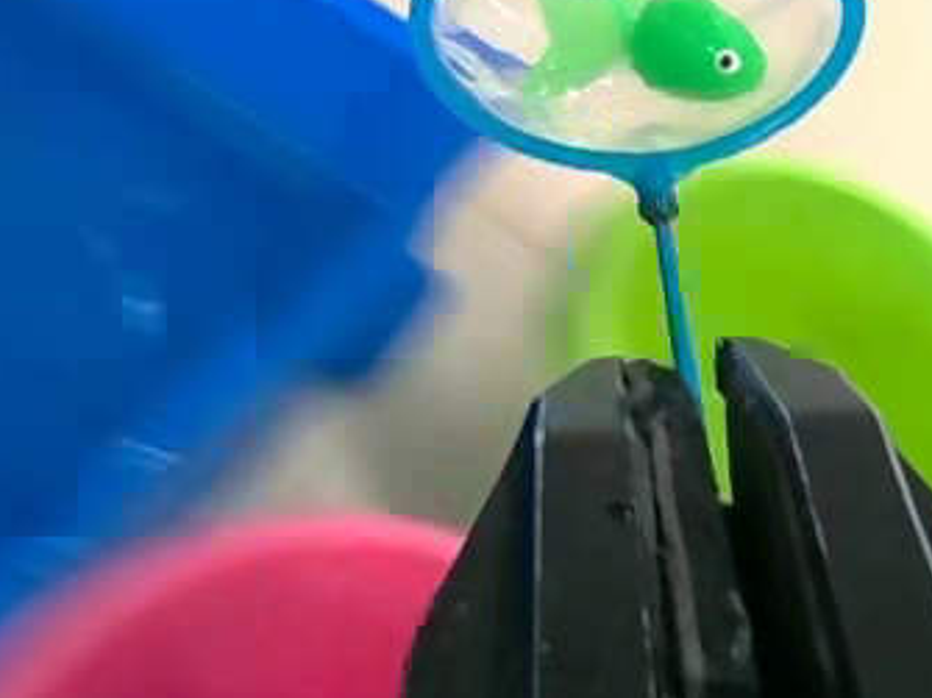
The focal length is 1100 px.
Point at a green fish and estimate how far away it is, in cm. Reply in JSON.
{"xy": [652, 40], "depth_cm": 17.2}
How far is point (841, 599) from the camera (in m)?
0.061
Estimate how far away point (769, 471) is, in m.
0.071
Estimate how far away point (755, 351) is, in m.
0.093
